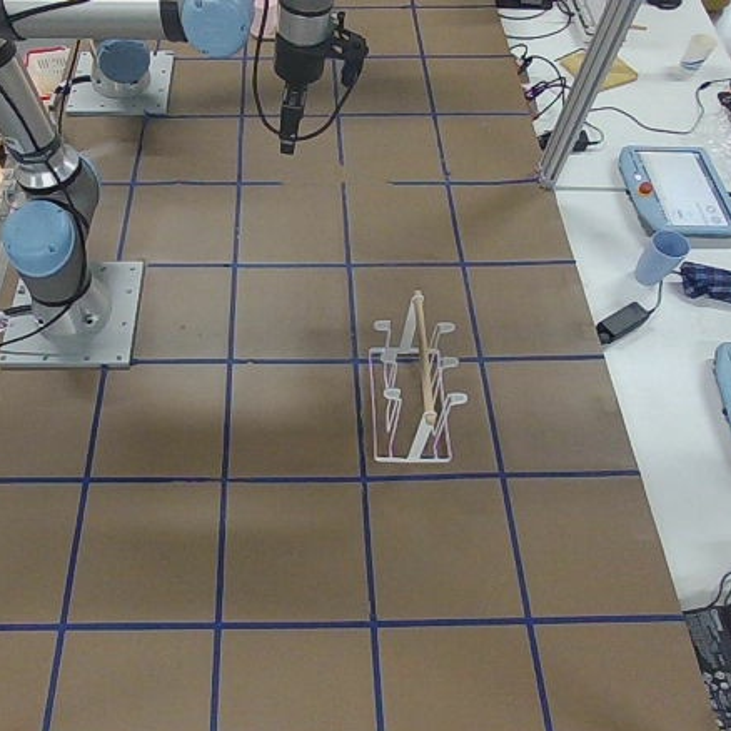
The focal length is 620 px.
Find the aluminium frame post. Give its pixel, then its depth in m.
(613, 34), 1.098 m
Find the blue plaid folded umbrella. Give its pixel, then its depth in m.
(703, 282), 1.325 m
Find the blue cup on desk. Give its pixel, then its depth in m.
(665, 251), 1.303 m
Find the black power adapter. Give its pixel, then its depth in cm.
(633, 312), 130.2 cm
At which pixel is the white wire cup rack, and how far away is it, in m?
(409, 403), 1.126 m
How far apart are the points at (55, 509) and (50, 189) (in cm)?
55.0
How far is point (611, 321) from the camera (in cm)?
128.0
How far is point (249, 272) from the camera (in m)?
1.290
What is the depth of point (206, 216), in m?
1.367
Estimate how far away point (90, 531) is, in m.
1.020
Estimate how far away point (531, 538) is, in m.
1.005
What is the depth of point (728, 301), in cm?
132.6
